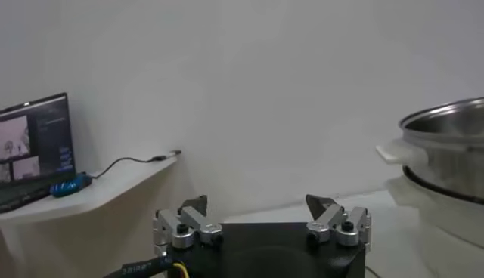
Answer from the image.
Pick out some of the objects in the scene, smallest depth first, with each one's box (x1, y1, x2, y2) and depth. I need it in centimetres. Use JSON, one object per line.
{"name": "stainless steel pot", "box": [377, 97, 484, 201], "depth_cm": 27.6}
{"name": "black cable", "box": [91, 150, 182, 179], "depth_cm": 72.3}
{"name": "black laptop", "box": [0, 93, 76, 213], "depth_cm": 75.1}

